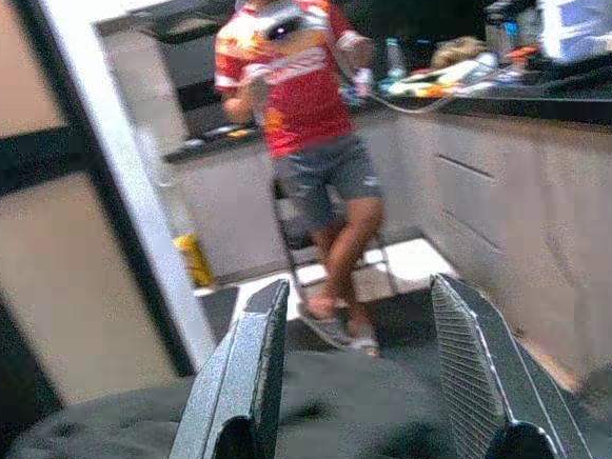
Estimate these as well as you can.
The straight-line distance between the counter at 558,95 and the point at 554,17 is 58.0 cm.
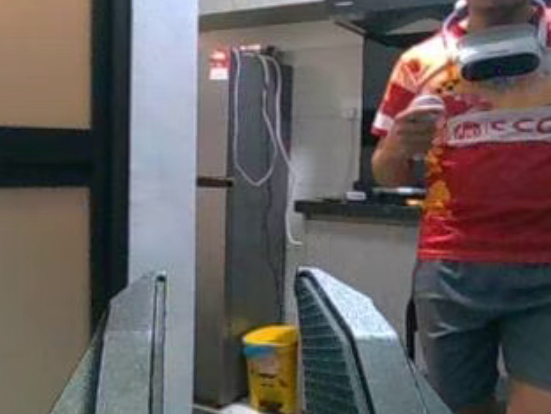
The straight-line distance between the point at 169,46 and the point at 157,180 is 24.0 cm.
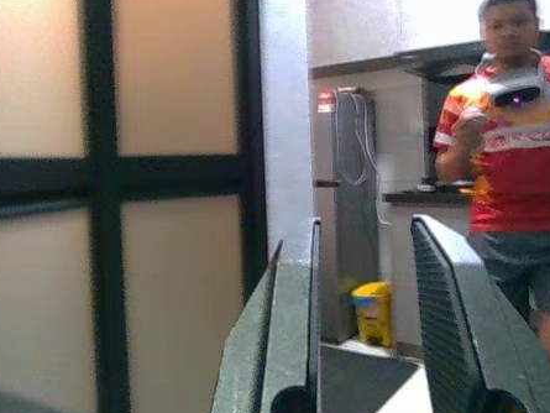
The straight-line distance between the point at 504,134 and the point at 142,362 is 109.8 cm.
